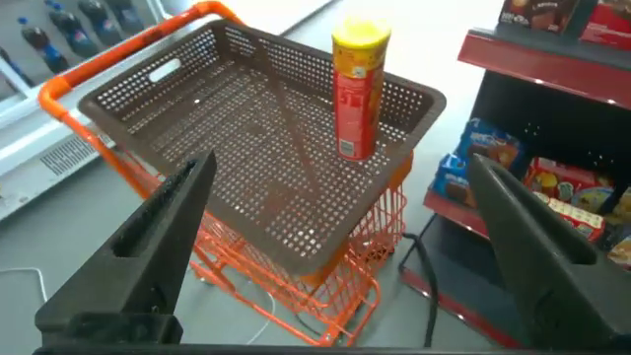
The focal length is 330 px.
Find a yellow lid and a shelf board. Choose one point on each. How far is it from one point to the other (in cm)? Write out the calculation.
Yellow lid: pixel (360, 34), depth ≈ 38.8 cm
Shelf board: pixel (584, 68), depth ≈ 44.1 cm
Difference in the image plane ≈ 31.4 cm
Depth difference = 44.1 - 38.8 = 5.3 cm
Distance = √(difference in the image plane² + depth difference²) = √(31.4² + 5.3²) = 31.8 cm
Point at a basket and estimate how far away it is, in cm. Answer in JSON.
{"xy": [261, 87], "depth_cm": 66.6}
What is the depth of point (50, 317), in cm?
6.6
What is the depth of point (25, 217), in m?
1.355
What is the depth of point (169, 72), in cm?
67.5
